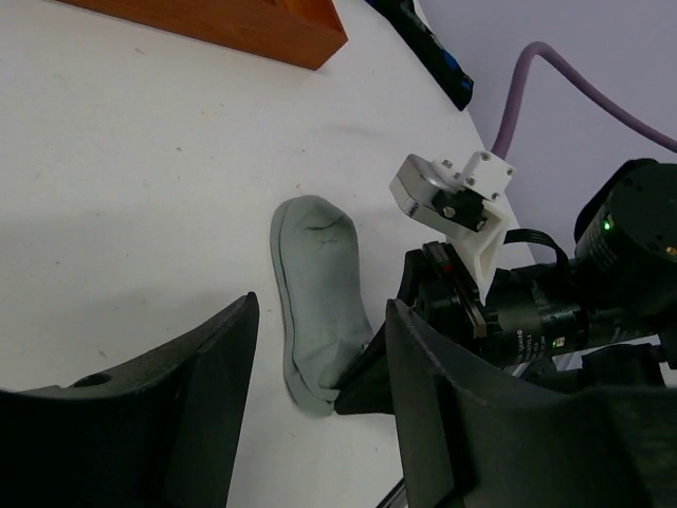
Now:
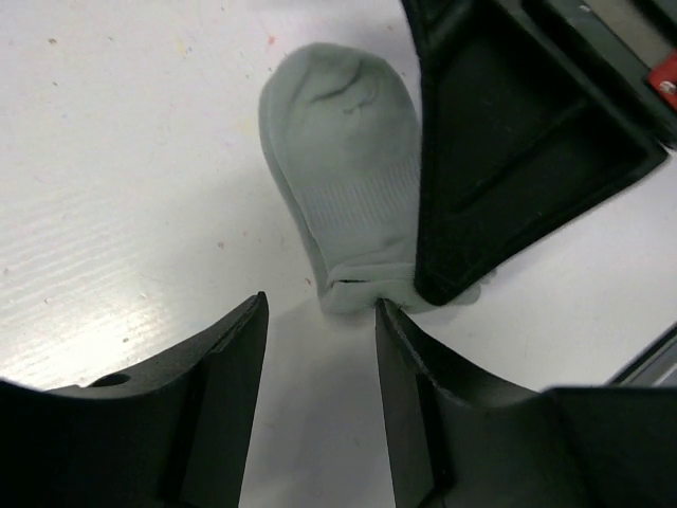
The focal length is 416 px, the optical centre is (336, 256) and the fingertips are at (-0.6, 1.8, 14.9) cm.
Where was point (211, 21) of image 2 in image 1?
[266, 163]
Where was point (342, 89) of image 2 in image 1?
[322, 227]
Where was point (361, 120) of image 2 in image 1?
[328, 250]
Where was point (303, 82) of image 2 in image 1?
[305, 215]
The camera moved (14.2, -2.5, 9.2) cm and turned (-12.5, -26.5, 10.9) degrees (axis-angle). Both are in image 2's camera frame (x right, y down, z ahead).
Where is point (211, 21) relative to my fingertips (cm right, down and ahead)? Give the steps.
Same point in image 1: (266, 163)
Lens distortion: small
With the camera's turn undone = (266, 163) rotated by (12.5, 26.5, -10.9) degrees = (436, 54)
Disparity in x = 436 − 211 = 225 px
Pixels from centre = 436 − 336 = 100 px
Depth = (focal length × move right − pixels from centre × move ahead) / disparity = (416 × 14.2 − 100 × 9.2) / 225 = (5907.2 − 920) / 225 = 4987.2 / 225 = 22.2 cm
Right of the camera ≈ -6.8 cm
Down from the camera ≈ -12.7 cm
Offset = (right, down, depth) − fingertips = (-6.8, -12.7, 22.2) − (-0.6, 1.8, 14.9) = (-6.2, -14.5, 7.3) cm
Between the fingers? no
